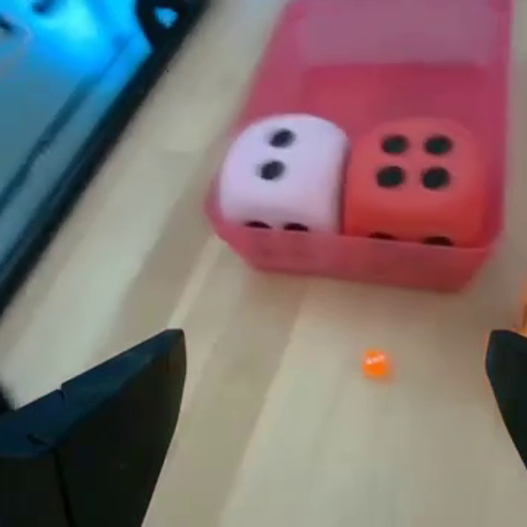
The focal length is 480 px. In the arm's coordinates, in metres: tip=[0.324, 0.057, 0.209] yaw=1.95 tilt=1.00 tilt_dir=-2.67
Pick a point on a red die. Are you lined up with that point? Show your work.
Red die: at (416, 198)
Spot straight below the gripper: (360, 509)
Gap right in the image ≈ 0.048 m
Gap up in the image ≈ 0.143 m
Image right, in the arm's axes = (cos(yaw), sin(yaw)) = (cos(1.95), sin(1.95)) = (-0.370, 0.929)
Image up, in the arm's axes = (-sin(yaw), cos(yaw)) = (-0.929, -0.370)
Move = gap right × image right + gap up × image up = 0.048 × (-0.370, 0.929) + 0.143 × (-0.929, -0.370) = (-0.151, -0.008) m
Goal = tip + move = (0.324, 0.057) + (-0.151, -0.008) = (0.173, 0.049) m
Length of the move = √((-0.151)² + (-0.008)²) = 0.151 m
Lined up (within 0.02 m)? 0.151 ≥ 0.02, so no
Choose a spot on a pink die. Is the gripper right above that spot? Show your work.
Pink die: at (281, 167)
Spot straight below the gripper: (360, 509)
Gap right in the image ≈ -0.029 m
Gap up in the image ≈ 0.178 m
Image right, in the arm's axes = (cos(yaw), sin(yaw)) = (cos(1.95), sin(1.95)) = (-0.370, 0.929)
Image up, in the arm's axes = (-sin(yaw), cos(yaw)) = (-0.929, -0.370)
Move = gap right × image right + gap up × image up = -0.029 × (-0.370, 0.929) + 0.178 × (-0.929, -0.370) = (-0.155, -0.093) m
Goal = tip + move = (0.324, 0.057) + (-0.155, -0.093) = (0.169, -0.036) m
Length of the move = √((-0.155)² + (-0.093)²) = 0.181 m
Lined up (within 0.02 m)? 0.181 ≥ 0.02, so no
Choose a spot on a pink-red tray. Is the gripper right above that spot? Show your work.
Pink-red tray: at (369, 60)
Spot straight below the gripper: (360, 509)
Gap right in the image ≈ 0.046 m
Gap up in the image ≈ 0.375 m
Image right, in the arm's axes = (cos(yaw), sin(yaw)) = (cos(1.95), sin(1.95)) = (-0.370, 0.929)
Image up, in the arm's axes = (-sin(yaw), cos(yaw)) = (-0.929, -0.370)
Move = gap right × image right + gap up × image up = 0.046 × (-0.370, 0.929) + 0.375 × (-0.929, -0.370) = (-0.365, -0.096) m
Goal = tip + move = (0.324, 0.057) + (-0.365, -0.096) = (-0.041, -0.039) m
Length of the move = √((-0.365)² + (-0.096)²) = 0.377 m
Lined up (within 0.02 m)? 0.377 ≥ 0.02, so no
